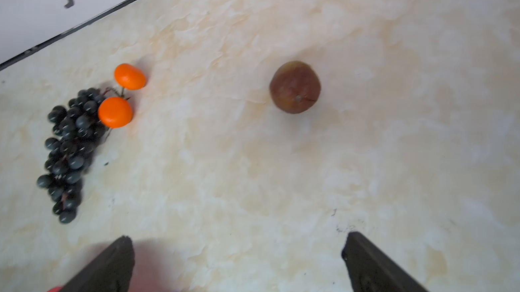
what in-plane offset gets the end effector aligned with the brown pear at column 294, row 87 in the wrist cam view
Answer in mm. Lining the jaws up with the brown pear at column 294, row 87 requires a translation of 53 millimetres to the right and 17 millimetres up.
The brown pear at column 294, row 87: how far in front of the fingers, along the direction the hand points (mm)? The forward distance from the fingertips along the approach axis to the brown pear at column 294, row 87 is 148 millimetres.
